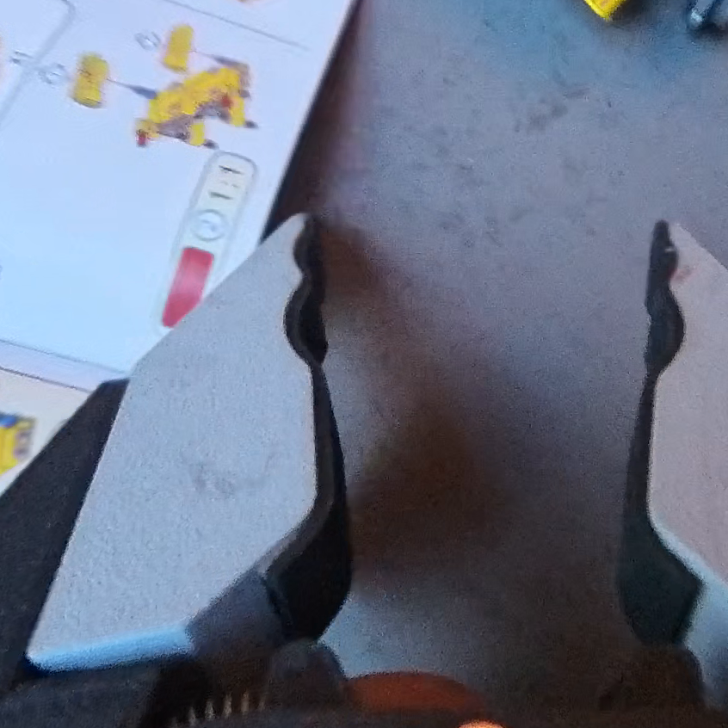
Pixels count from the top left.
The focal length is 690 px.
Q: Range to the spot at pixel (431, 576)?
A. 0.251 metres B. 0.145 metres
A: B
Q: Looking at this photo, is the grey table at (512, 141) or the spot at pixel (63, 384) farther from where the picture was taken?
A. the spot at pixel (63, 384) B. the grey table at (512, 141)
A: B
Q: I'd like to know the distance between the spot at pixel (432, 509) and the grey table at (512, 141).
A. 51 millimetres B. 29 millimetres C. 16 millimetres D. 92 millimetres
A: D
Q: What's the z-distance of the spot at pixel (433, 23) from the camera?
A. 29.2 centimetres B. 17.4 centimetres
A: B
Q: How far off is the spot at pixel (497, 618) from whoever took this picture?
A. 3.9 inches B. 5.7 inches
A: B
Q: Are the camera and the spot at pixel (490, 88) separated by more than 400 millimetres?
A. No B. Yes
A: A
